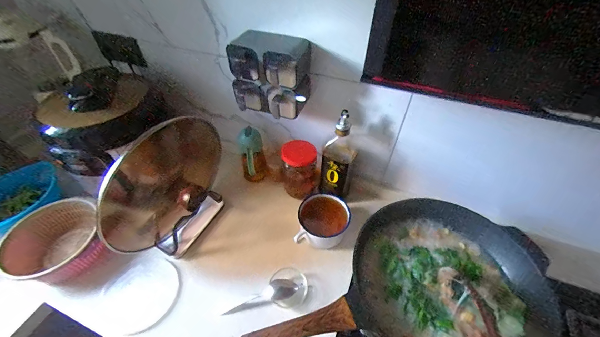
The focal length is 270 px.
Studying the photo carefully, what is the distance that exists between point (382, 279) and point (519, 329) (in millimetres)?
259

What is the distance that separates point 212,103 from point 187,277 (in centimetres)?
48.3

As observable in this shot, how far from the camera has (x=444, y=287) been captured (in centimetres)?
53.0

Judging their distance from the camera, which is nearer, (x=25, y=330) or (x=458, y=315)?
(x=458, y=315)

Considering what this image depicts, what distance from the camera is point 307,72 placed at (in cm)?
61.2

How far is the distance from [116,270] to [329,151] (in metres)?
0.630

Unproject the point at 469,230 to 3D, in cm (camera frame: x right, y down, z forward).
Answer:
(38.4, 14.1, 60.6)

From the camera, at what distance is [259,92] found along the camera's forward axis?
24.85 inches

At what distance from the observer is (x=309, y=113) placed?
836 mm

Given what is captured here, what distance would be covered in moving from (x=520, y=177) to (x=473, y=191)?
10.9 centimetres

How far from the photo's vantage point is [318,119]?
0.860 meters

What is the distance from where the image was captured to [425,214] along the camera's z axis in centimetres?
64.1

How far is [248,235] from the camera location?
30.29 inches

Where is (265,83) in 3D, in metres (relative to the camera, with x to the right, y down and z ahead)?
(-0.077, -0.191, 0.602)

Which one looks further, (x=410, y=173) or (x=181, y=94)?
(x=410, y=173)

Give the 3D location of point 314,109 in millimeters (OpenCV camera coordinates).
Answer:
(46, -183, 836)

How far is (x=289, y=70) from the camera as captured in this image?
0.565 m

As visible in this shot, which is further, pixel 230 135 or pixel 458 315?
pixel 230 135

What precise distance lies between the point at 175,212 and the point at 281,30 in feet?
2.000

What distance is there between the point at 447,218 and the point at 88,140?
90.2 centimetres

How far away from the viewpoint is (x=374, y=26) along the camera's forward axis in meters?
0.463
